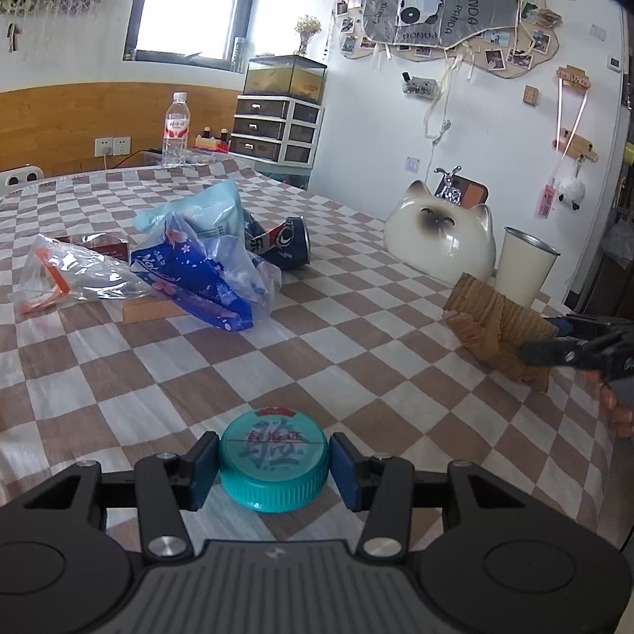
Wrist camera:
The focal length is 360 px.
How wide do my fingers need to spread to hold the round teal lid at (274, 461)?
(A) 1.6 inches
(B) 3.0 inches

A

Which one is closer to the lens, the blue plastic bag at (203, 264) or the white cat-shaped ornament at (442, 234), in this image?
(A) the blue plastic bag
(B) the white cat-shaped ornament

A

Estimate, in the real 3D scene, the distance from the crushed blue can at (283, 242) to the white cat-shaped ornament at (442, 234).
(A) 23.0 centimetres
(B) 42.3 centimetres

A

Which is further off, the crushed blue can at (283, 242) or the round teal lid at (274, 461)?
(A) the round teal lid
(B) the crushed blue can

B

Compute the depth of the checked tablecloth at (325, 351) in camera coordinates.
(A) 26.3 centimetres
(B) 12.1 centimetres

A

